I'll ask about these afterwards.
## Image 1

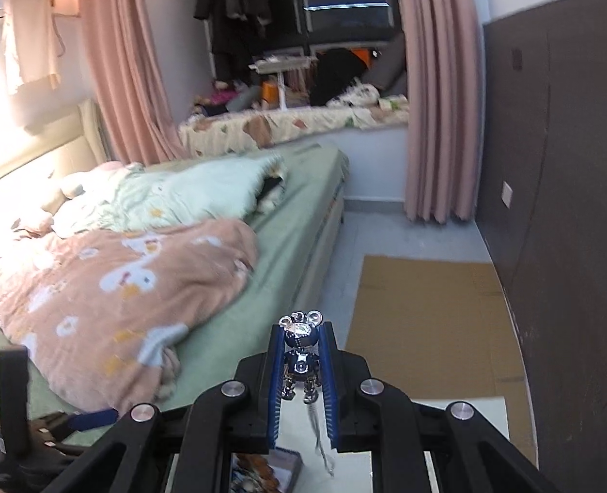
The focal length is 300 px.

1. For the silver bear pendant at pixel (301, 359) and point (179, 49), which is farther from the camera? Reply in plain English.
The farther one is point (179, 49).
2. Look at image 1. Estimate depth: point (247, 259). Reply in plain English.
Its depth is about 0.73 meters.
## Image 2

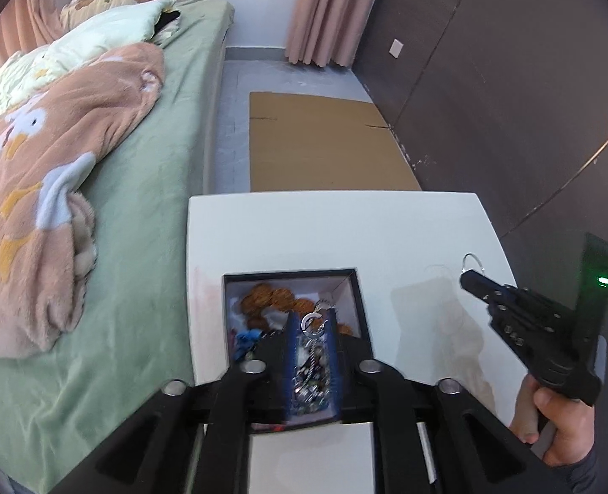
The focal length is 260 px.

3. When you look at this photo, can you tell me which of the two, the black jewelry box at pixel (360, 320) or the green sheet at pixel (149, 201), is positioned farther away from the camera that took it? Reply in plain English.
I'd go with the green sheet.
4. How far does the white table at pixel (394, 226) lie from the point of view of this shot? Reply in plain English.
It's 0.31 meters away.
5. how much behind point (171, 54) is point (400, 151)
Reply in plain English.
0.65 meters more distance.
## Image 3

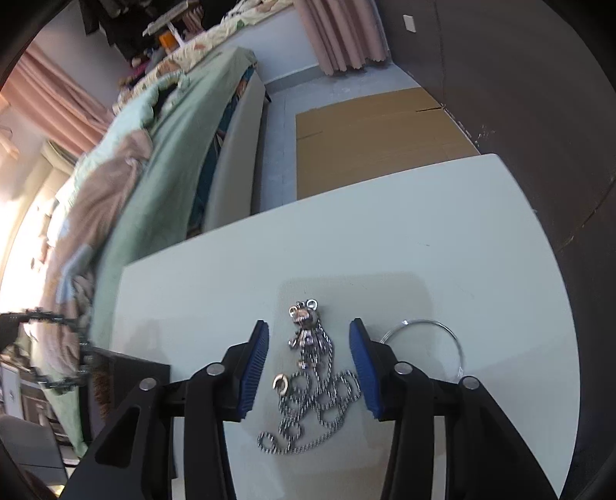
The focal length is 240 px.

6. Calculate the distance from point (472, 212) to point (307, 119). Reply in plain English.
1.11 meters or so.
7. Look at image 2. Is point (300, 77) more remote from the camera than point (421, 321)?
Yep
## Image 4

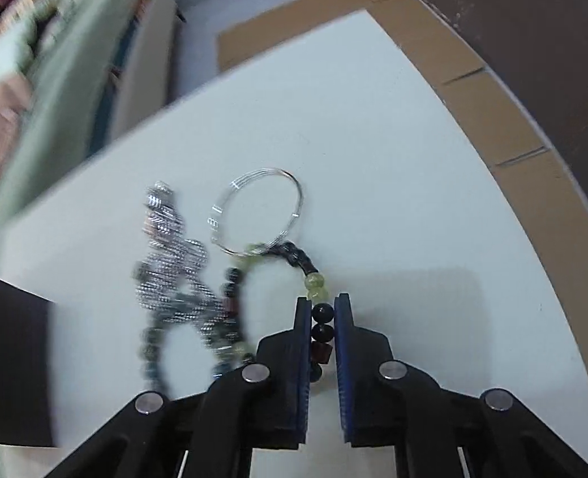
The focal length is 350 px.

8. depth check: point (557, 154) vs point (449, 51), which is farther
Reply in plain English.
That would be point (449, 51).
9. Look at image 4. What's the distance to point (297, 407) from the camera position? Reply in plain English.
It's roughly 0.08 meters from the lens.
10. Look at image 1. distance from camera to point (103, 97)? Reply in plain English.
About 1.70 meters.
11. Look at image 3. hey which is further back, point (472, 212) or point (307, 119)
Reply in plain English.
Point (307, 119) is deeper.
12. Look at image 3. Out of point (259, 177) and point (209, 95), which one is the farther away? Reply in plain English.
Point (259, 177) is deeper.
